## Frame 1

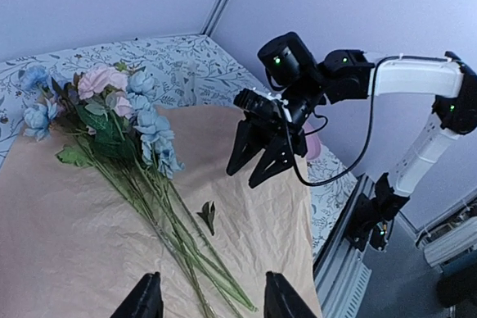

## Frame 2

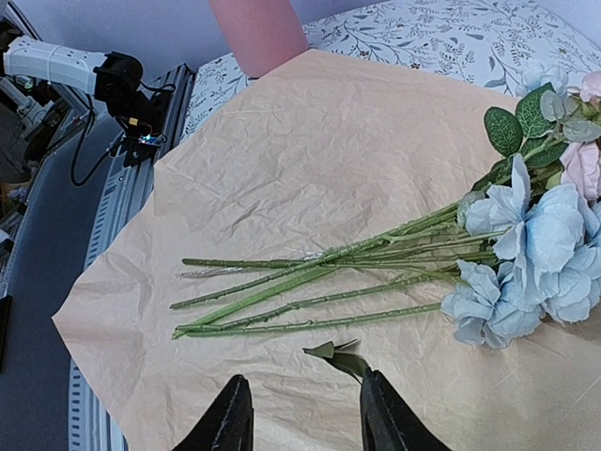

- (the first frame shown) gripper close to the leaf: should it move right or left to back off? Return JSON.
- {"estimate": "right"}
